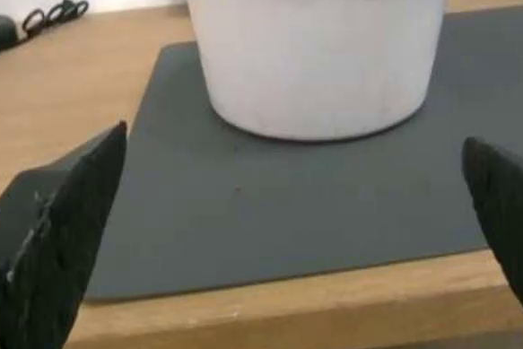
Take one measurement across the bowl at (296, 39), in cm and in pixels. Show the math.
Real size ≈ 18.6 cm
Opposite edges: (197, 45), (440, 31)
Size in the image = √((440 - 197)² + (45 - 31)²) = 243 px
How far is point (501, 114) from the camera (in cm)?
34.9
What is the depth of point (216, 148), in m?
0.34
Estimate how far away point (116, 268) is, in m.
0.24
